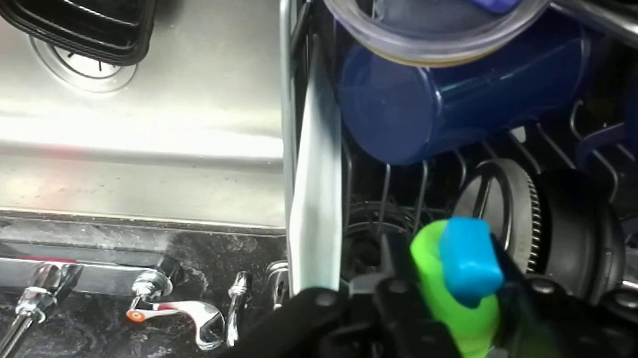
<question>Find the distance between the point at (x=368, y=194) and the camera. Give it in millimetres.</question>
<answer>337</answer>
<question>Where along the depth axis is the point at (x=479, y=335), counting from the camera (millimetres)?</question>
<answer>131</answer>
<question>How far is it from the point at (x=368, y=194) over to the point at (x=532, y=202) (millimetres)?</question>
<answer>132</answer>
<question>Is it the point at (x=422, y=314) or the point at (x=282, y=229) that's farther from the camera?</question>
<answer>point at (x=282, y=229)</answer>
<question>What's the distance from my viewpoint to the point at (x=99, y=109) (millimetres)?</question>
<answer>627</answer>
